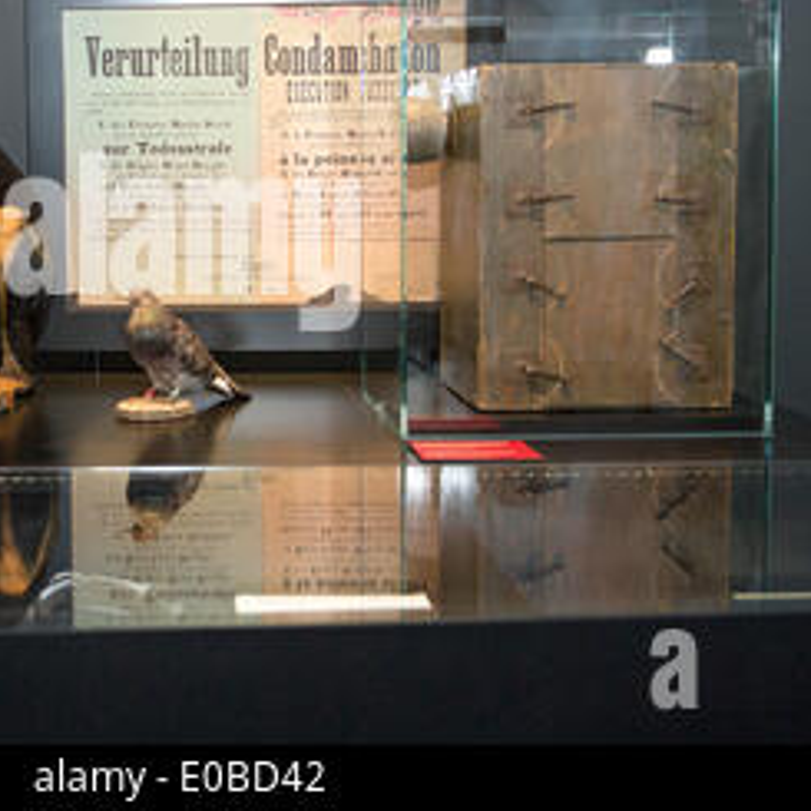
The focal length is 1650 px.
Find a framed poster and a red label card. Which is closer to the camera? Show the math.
Framed poster: at (233, 143), depth ~ 239.4 cm
Red label card: at (475, 451), depth ~ 193.2 cm
Depths: 193.2 < 239.4
Answer: red label card
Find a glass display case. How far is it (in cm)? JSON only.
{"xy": [587, 210], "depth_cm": 199.6}
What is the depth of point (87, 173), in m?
2.399
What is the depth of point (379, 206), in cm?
239.2
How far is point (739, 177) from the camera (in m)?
2.005
